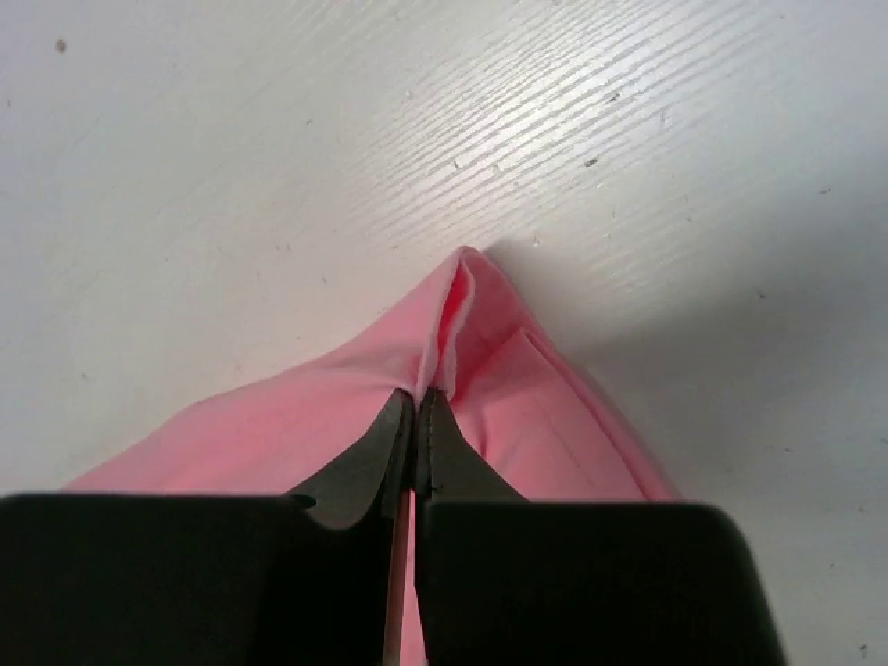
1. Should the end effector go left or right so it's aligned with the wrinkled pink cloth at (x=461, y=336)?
Right.
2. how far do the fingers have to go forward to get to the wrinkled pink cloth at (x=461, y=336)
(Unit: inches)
2.2 inches.
